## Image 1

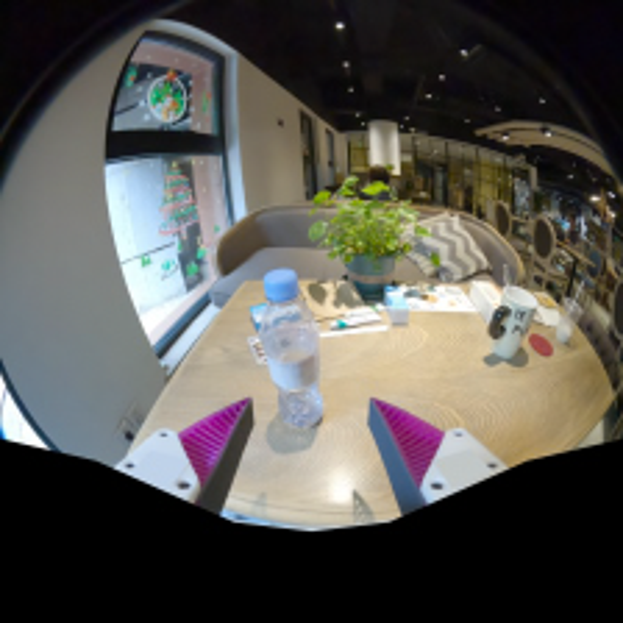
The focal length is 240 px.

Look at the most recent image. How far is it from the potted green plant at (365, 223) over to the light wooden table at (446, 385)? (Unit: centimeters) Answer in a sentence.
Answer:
Measured in 3D, the distance from the potted green plant at (365, 223) to the light wooden table at (446, 385) is 39.1 cm.
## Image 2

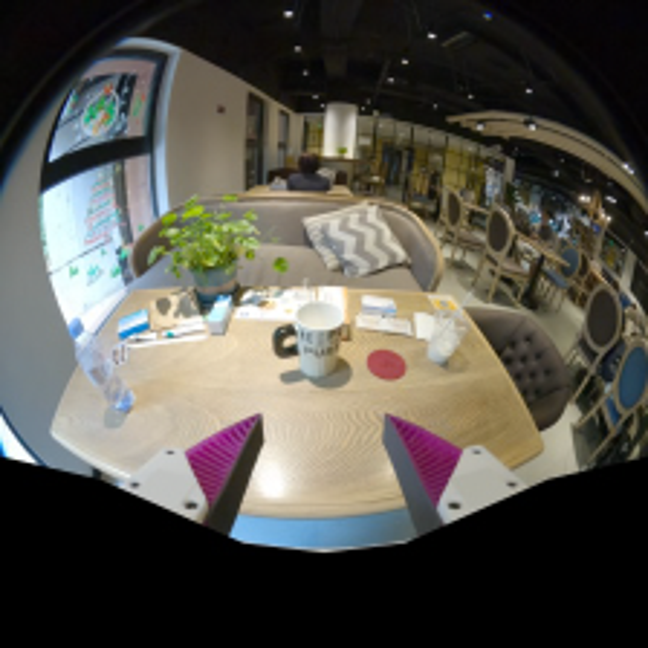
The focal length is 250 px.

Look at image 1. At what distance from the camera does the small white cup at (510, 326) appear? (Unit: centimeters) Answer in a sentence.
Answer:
The small white cup at (510, 326) has a depth from the camera of 34.8 cm.
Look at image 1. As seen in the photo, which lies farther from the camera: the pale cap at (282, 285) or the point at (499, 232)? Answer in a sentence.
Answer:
Out of the pale cap at (282, 285) and the point at (499, 232), the one further from the camera is the point at (499, 232).
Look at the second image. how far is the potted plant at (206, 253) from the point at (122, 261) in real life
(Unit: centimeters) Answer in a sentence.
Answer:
The Euclidean distance from the point at (122, 261) to the potted plant at (206, 253) measures 126.4 cm.
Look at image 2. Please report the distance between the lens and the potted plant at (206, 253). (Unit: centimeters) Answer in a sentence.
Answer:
The z-distance from the camera to the potted plant at (206, 253) is 55.8 cm.
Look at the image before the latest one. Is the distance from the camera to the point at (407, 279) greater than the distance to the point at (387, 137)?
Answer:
No.
